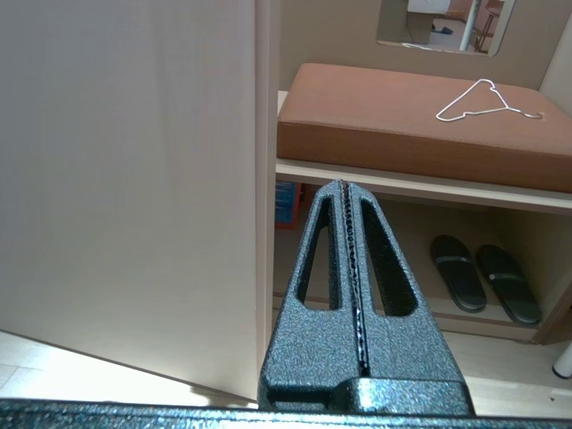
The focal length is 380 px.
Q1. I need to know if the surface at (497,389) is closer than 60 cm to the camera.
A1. No

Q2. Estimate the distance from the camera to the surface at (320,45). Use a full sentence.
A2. Along the camera's viewing axis, the surface at (320,45) is 115.8 cm out.

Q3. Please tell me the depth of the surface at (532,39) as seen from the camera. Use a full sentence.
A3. The distance from the camera to the surface at (532,39) is 102.2 cm.

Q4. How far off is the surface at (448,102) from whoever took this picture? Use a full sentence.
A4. From the lens, the surface at (448,102) is about 90.7 cm away.

